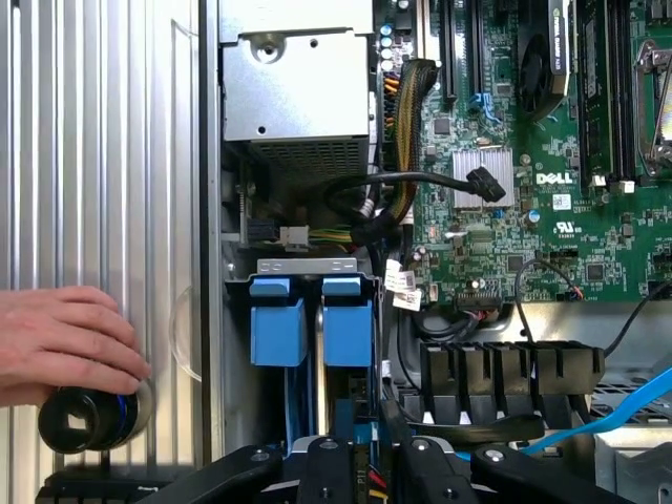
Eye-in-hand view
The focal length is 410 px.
[request] depth of the ribbed side panel located at x=100, y=146
(in mm)
[reply] About 362 millimeters.
[request] depth check: point x=477, y=87 vs the power supply located at x=298, y=89, which is farther
[reply] Point x=477, y=87.
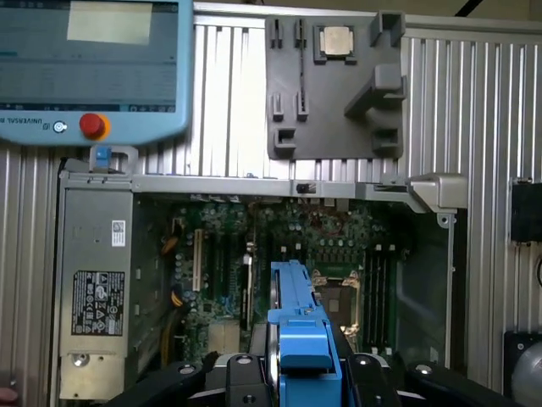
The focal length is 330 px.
[request] depth of the processor chip located at x=337, y=40
(in mm)
[reply] About 491 millimeters.
[request] depth check: point x=481, y=186 vs the red button located at x=91, y=126, which is farther
[reply] Point x=481, y=186.
